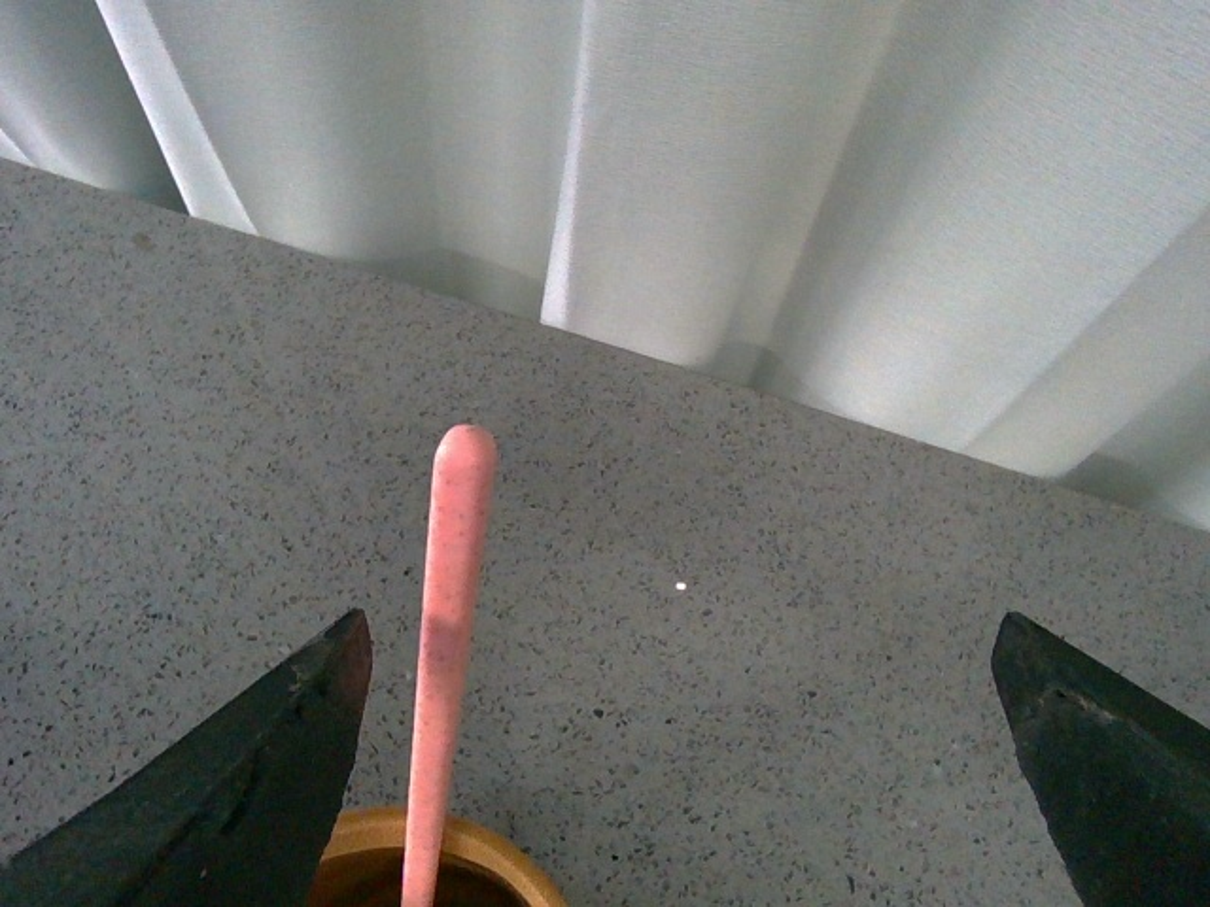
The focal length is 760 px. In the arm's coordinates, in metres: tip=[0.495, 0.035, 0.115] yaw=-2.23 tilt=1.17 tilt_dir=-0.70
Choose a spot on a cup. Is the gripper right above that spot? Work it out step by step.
Cup: at (484, 870)
Spot straight below the gripper: (575, 871)
Gap right in the picture: about -0.025 m
Gap up in the picture: about -0.018 m
Picture right, in the arm's axes = (cos(yaw), sin(yaw)) = (cos(-2.23), sin(-2.23)) = (-0.612, -0.790)
Picture up, in the arm's axes = (-sin(yaw), cos(yaw)) = (0.790, -0.612)
Move = gap right * picture right + gap up * picture up = -0.025 * (-0.612, -0.790) + (-0.018) * (0.790, -0.612) = (0.001, 0.031) m
Target = tip + move = (0.495, 0.035) + (0.001, 0.031) = (0.496, 0.066) m
Distance to move = sqrt(0.001^2 + 0.031^2) = 0.031 m
Lined up (within 0.02 m)? 0.031 >= 0.02, so no
